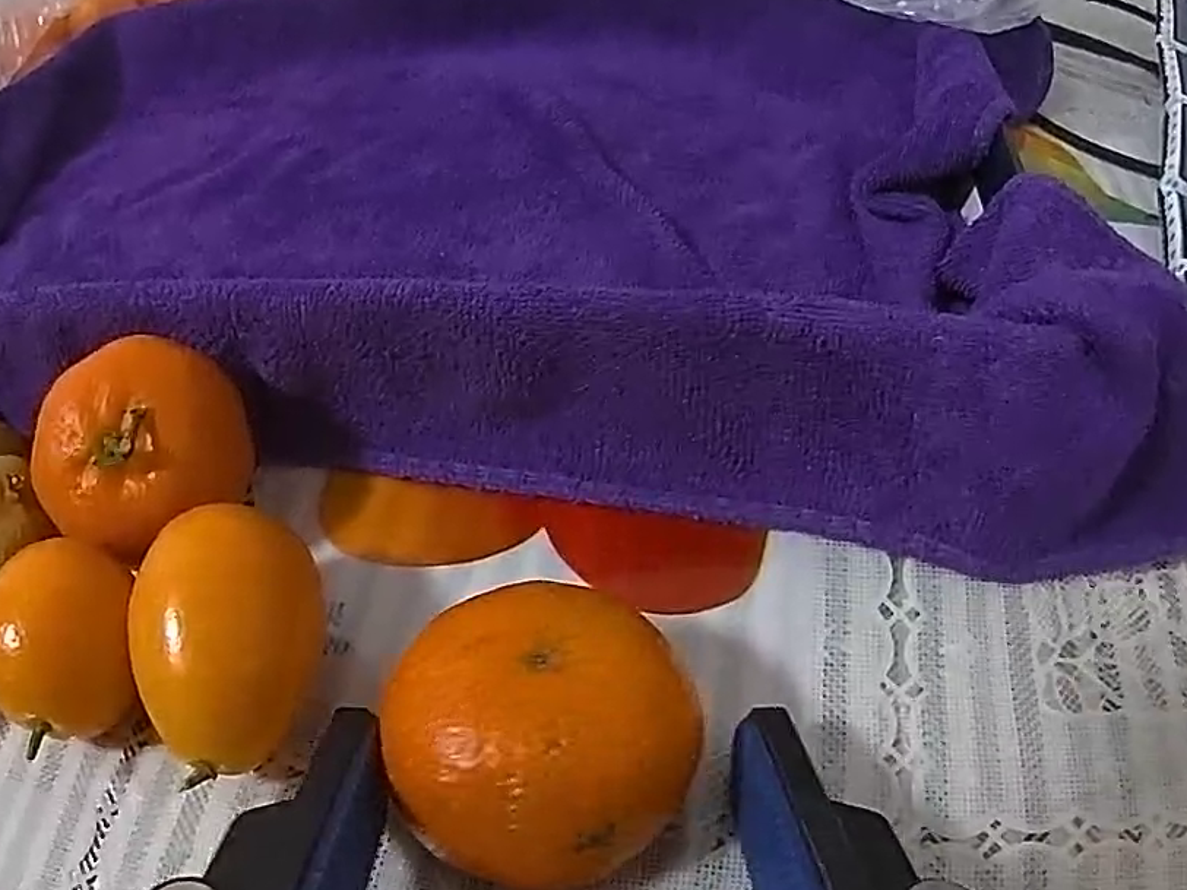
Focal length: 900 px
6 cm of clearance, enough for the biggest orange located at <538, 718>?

yep

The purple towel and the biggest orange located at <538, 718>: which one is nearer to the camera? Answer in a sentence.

Of the purple towel and the biggest orange located at <538, 718>, the lower depth value goes to the biggest orange.

